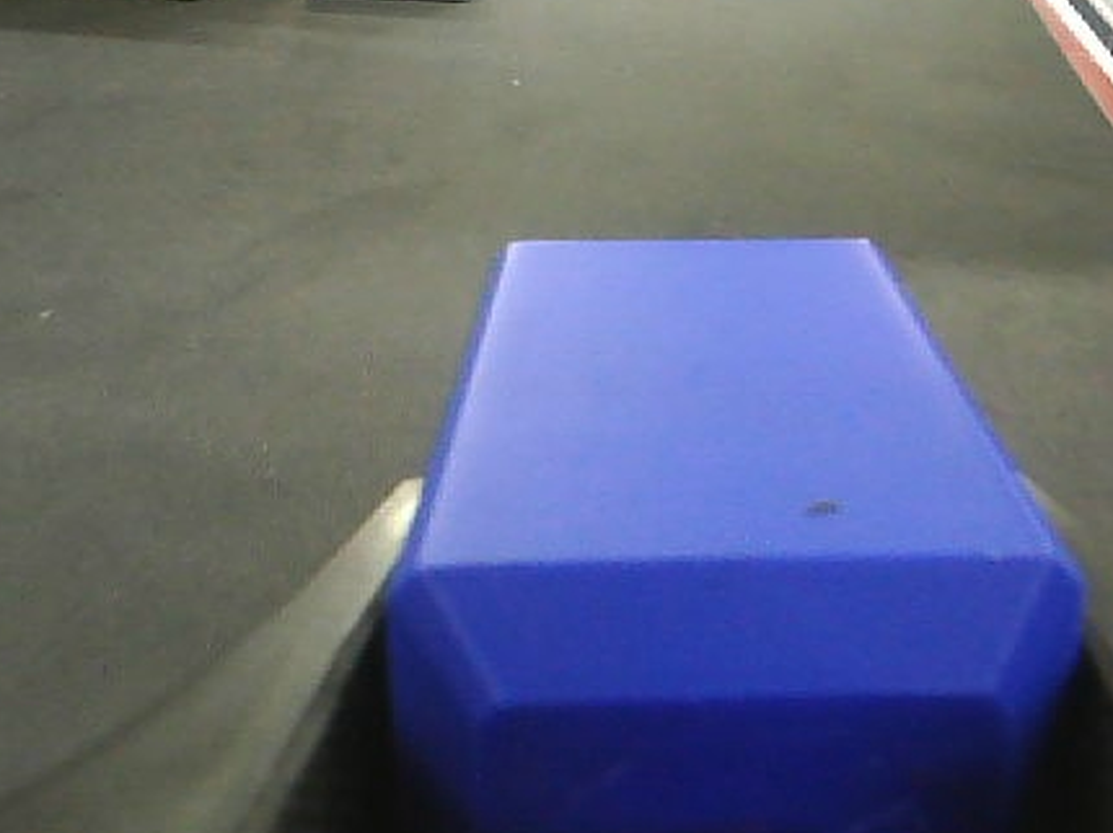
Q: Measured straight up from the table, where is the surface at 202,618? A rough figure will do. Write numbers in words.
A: zero centimetres
